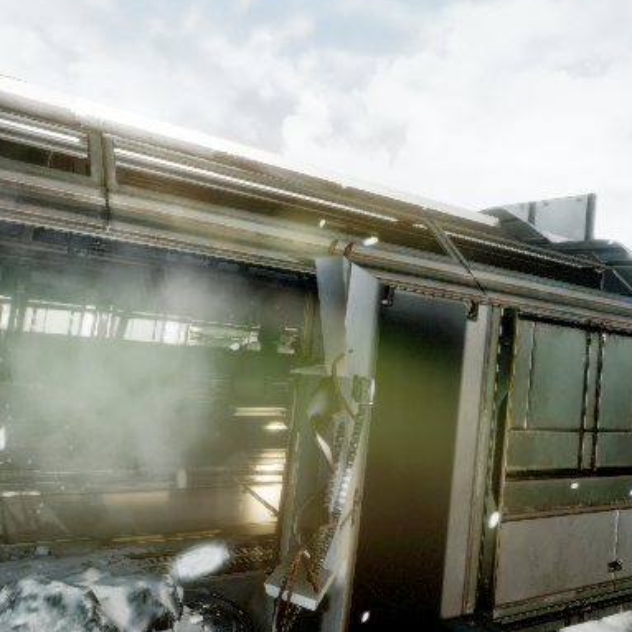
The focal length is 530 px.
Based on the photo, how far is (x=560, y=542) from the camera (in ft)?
18.0

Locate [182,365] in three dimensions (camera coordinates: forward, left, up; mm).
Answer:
(11952, 3116, -1097)

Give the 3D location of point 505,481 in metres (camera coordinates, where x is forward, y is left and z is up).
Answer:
(5.00, -1.60, -1.40)

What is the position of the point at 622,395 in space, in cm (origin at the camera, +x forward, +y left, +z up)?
(600, -311, -77)

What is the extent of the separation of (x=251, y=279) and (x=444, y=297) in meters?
7.23

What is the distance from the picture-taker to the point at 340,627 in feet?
12.6

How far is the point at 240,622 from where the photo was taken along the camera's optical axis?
421 centimetres

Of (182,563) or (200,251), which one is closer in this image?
(200,251)

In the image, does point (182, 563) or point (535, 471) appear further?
point (182, 563)

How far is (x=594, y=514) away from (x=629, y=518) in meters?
0.64

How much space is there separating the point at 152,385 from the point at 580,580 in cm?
860

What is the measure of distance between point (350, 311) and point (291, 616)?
5.73ft

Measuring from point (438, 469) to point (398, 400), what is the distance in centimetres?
76

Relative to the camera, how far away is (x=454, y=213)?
9018mm

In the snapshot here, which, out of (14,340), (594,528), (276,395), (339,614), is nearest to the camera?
(339,614)

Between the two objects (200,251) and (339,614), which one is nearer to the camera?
(200,251)

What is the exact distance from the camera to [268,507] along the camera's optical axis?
8023 mm

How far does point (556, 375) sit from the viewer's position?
5354 millimetres

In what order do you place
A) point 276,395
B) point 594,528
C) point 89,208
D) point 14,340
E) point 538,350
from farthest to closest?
point 276,395 > point 14,340 > point 594,528 > point 538,350 > point 89,208

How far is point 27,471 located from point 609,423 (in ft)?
24.9

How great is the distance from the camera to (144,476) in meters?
8.32

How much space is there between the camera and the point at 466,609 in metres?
5.02

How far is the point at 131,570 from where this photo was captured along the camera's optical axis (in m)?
5.19
